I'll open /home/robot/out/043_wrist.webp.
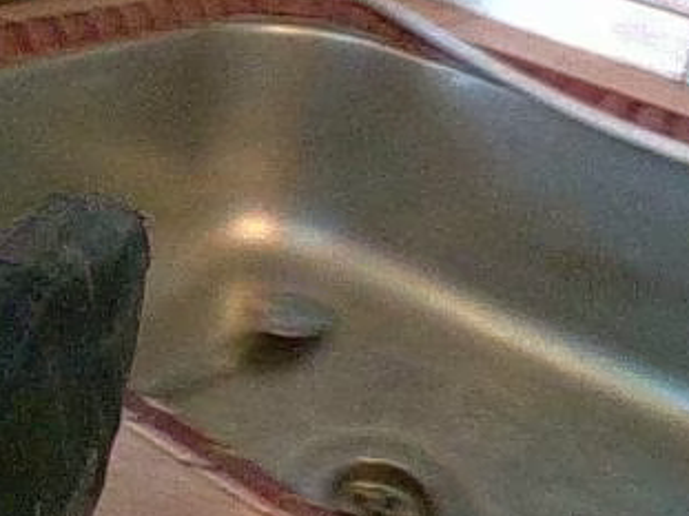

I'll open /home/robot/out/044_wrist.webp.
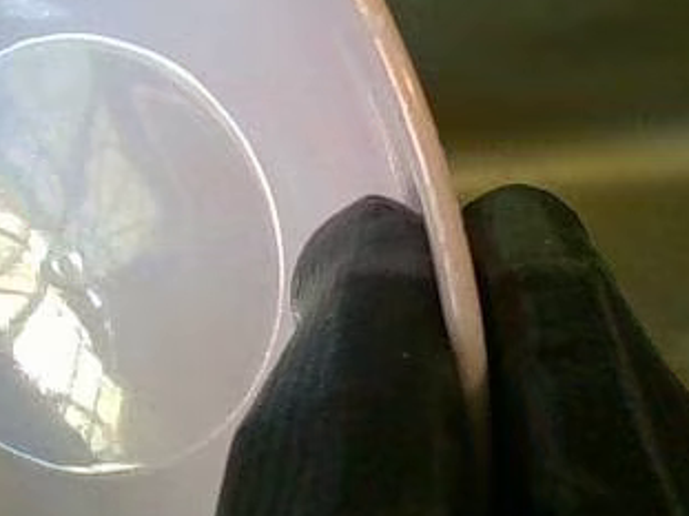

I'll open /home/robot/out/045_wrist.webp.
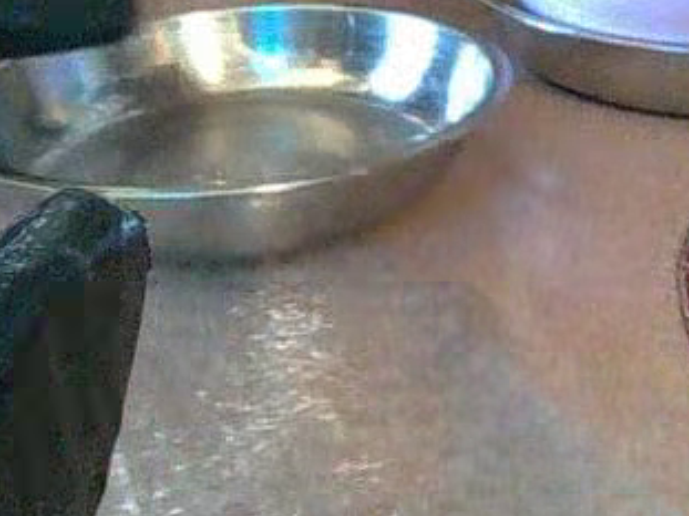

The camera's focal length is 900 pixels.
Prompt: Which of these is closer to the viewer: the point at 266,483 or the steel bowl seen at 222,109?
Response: I'd say the point at 266,483.

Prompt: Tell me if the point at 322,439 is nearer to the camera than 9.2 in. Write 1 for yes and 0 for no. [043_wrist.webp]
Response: 0

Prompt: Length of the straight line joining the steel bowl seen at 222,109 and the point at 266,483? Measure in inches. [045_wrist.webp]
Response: That's roughly 6.9 in.

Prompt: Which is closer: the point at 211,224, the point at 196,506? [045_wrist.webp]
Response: Should be the point at 196,506.

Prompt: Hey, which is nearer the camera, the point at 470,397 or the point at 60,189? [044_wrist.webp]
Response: The point at 470,397 is closest.

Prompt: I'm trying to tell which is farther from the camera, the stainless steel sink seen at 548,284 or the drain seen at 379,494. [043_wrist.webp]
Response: The stainless steel sink, I'd say.

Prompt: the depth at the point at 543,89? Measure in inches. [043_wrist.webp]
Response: The point at 543,89 sits about 17.7 in away.

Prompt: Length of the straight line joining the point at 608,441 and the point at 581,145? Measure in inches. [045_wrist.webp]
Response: Around 5.2 in.

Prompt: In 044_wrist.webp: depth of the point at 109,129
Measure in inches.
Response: The point at 109,129 sits about 4.8 in away.

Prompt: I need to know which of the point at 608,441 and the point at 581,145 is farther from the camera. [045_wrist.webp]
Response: The point at 581,145 is more distant.

